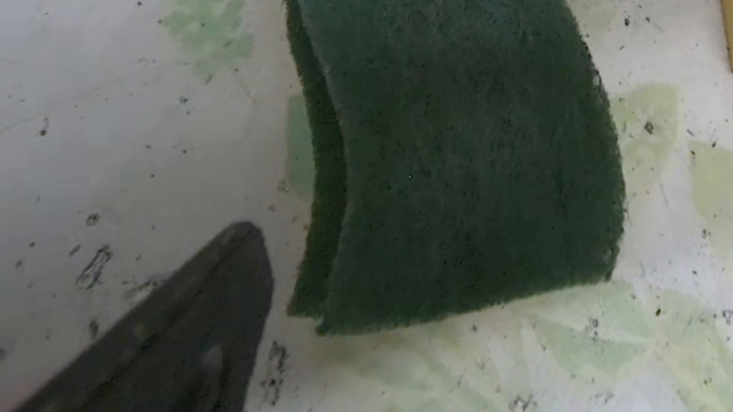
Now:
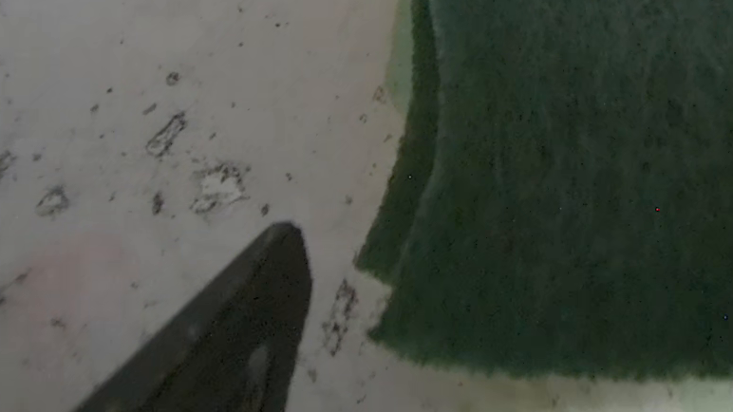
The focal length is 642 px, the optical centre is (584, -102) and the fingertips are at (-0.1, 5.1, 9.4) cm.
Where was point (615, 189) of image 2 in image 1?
[474, 183]
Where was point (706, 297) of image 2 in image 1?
[543, 236]
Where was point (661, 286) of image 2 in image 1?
[513, 236]
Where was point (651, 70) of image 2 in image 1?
[487, 101]
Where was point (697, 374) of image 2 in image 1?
[544, 289]
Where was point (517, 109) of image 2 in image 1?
[401, 147]
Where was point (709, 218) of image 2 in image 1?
[539, 186]
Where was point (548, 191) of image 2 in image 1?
[430, 195]
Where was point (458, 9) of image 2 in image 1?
[350, 88]
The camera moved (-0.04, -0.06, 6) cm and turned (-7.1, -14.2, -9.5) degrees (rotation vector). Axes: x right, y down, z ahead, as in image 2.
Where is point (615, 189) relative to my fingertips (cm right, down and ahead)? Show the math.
Match in image 1: (474, 183)
Lens distortion: small, but non-square pixels can throw off triangulation
Depth by eye ≈ 9.8 cm
Right of the camera ≈ 0.5 cm
Down from the camera ≈ 4.1 cm
From the fingertips = (right, down, depth) - fingertips = (0.5, 4.1, 9.8) - (-0.1, 5.1, 9.4) = (0.6, -1.0, 0.4) cm
Between the fingers? maybe
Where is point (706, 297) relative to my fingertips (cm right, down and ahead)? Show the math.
Match in image 1: (543, 236)
Lens distortion: small
With the camera's turn undone = (543, 236) rotated by (7.1, 14.2, 9.5) degrees = (654, 144)
Parallax in y = 144 - 297 = -153 px
Pixels from centre = 144 - (-102) = 246 px
Depth = (focal length * move down - pixels from centre * move ahead) / parallax = (642 * (-0.06) - 246 * 6) / (-153) = (-38.52 - 1476) / (-153) = -1514.52 / (-153) = 9.9 cm
Right of the camera ≈ 1.9 cm
Down from the camera ≈ 5.8 cm
From the fingertips = (right, down, depth) - fingertips = (1.9, 5.8, 9.9) - (-0.1, 5.1, 9.4) = (2.0, 0.7, 0.5) cm
Between the fingers? yes
